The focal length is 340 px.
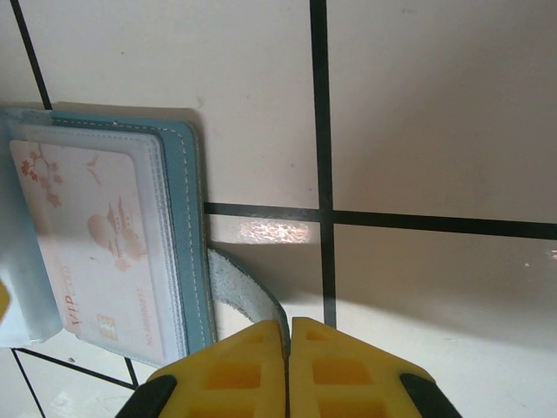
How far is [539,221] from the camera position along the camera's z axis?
0.08 m

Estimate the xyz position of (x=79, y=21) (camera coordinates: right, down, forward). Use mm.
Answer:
(-60, -58, 102)

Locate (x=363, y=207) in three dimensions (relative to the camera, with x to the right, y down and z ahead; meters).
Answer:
(0.022, -0.001, 0.091)

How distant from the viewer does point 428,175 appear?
8.1cm

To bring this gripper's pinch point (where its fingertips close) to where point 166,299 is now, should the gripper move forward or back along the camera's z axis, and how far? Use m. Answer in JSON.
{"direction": "forward", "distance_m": 0.028}

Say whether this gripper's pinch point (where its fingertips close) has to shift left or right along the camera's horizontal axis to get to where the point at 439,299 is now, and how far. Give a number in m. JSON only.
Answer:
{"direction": "right", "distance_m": 0.042}

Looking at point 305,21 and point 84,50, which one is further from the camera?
point 84,50

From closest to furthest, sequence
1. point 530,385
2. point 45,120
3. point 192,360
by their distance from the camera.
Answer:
point 192,360 → point 530,385 → point 45,120

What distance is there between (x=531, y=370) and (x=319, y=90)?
0.09 m

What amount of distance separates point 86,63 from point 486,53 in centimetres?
11.0

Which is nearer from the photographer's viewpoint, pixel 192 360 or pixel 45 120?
pixel 192 360

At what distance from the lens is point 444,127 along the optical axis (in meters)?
0.08

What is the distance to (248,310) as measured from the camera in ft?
0.38

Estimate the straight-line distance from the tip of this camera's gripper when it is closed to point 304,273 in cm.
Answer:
2.1

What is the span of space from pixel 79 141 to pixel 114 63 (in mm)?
28

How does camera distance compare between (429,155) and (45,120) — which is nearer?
(429,155)

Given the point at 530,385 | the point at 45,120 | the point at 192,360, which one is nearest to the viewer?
the point at 192,360

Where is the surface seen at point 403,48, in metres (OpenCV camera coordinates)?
(0.027, -0.036, 0.074)

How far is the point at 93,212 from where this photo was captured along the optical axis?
11.8cm

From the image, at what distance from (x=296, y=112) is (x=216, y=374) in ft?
0.21

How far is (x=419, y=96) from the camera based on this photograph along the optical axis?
7.6 centimetres

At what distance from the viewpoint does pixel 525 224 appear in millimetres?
78

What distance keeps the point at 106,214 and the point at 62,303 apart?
0.200 ft

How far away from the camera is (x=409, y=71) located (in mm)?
75

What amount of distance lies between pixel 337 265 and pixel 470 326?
3.9 centimetres

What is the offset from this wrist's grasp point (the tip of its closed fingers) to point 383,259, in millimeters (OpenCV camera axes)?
(27, -21, 1)

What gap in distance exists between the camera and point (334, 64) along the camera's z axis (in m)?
0.08
